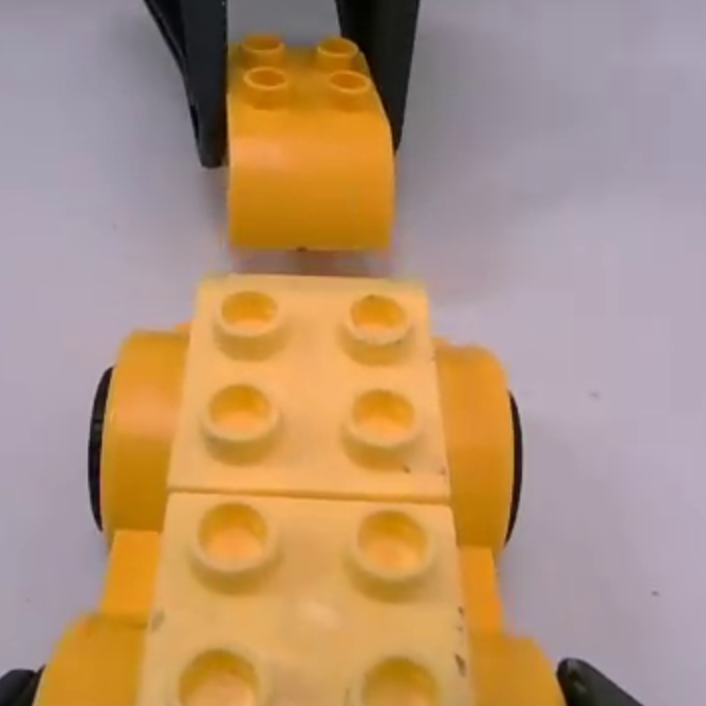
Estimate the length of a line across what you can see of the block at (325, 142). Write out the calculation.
Actual size: about 3.1 cm
Endpoints: (229, 142), (391, 142)
Size in pixels = 391 - 229 = 162 px
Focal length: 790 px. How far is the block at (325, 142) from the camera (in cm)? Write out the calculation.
Depth = focal length * actual size / size in pixels = 790 * 3.1 / 162 = 15.1 cm
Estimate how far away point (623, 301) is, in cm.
17.1
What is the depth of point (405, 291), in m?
0.107
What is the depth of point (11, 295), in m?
0.167
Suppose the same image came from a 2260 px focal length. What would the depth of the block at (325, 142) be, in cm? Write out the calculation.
Depth = focal length * actual size / size in pixels = 2260 * 3.1 / 162 = 43.2 cm
